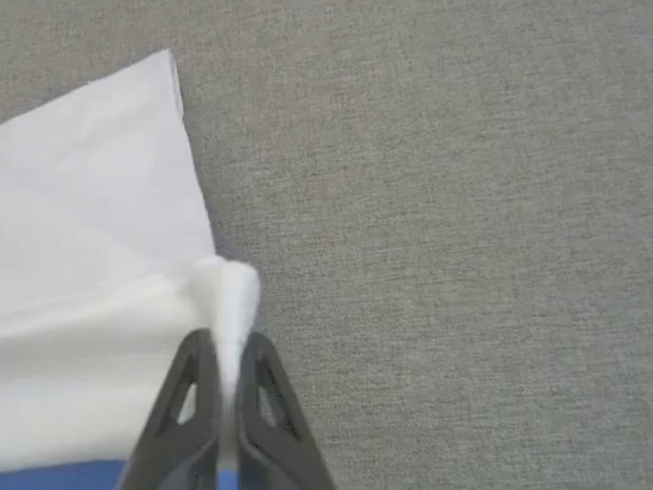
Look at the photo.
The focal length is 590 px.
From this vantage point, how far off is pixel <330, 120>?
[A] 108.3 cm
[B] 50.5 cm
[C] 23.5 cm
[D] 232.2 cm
C
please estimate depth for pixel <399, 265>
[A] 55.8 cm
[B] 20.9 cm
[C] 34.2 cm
B
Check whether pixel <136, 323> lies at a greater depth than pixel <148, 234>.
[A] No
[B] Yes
A
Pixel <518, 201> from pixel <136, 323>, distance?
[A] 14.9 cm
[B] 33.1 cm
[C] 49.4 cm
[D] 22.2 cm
A
